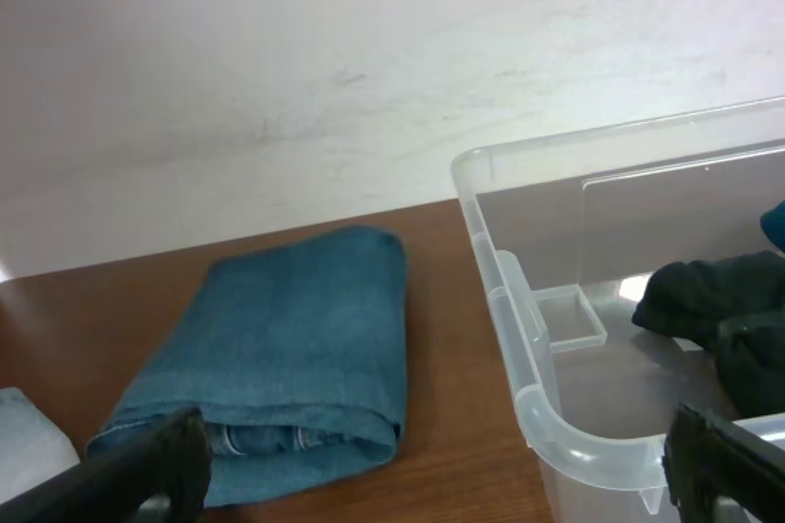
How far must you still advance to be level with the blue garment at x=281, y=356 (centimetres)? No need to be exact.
19 centimeters.
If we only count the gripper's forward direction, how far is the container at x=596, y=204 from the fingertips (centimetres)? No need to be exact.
Something like 29 centimeters.
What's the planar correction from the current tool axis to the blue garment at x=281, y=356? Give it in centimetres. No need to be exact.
Go 11 centimeters left and 12 centimeters down.
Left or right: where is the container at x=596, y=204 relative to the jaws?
Going by the photo, right.
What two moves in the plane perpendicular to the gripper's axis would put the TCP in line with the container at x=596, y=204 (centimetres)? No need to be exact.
It's 12 centimeters right and 5 centimeters down.
